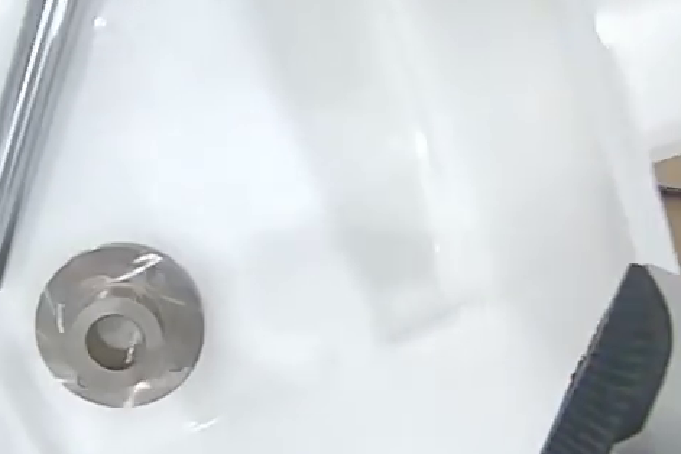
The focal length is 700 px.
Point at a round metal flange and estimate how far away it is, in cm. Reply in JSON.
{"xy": [117, 317], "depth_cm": 23.1}
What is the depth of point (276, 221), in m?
0.239
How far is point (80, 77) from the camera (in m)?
0.222
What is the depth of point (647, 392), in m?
0.084
